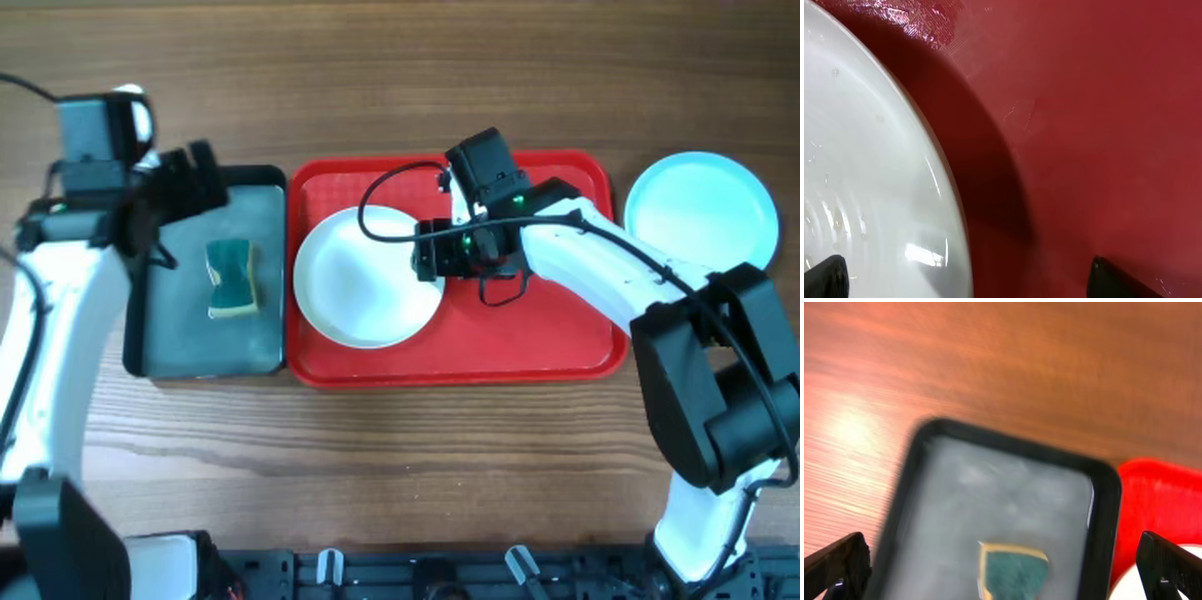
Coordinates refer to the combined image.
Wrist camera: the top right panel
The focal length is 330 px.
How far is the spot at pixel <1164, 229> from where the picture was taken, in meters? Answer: 0.096
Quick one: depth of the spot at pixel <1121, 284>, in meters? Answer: 0.078
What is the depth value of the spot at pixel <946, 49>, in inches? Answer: 4.0
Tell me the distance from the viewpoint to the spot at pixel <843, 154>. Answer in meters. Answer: 0.103
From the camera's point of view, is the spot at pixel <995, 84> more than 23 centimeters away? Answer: no
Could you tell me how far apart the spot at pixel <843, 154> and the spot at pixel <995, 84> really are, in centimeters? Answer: 5.3
